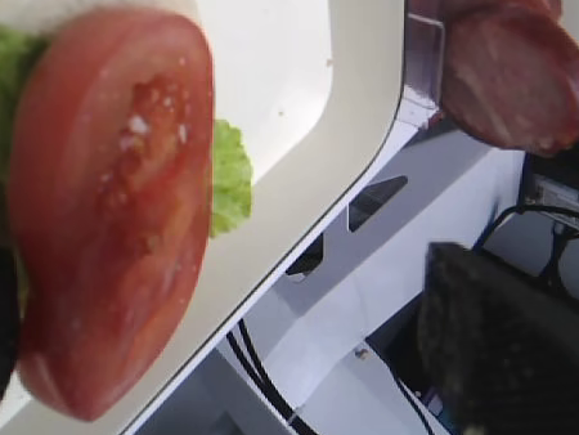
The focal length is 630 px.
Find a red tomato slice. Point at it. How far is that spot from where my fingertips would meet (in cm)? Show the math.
Where the fingertips would meet: pixel (223, 289), depth ≈ 12.1 cm
Red tomato slice: pixel (108, 180), depth ≈ 11.5 cm
Forward = object depth - fingertip depth = 11.5 - 12.1 = -0.6 cm
Right of the fingertips ≈ -2.1 cm
Down from the fingertips ≈ -2.1 cm
Straight-line distance = √(forward² + right² + down²) = √((-0.6)² + (-2.1)² + (-2.1)²) = 3.0 cm
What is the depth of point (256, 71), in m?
0.201
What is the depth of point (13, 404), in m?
0.180
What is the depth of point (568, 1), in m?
0.230
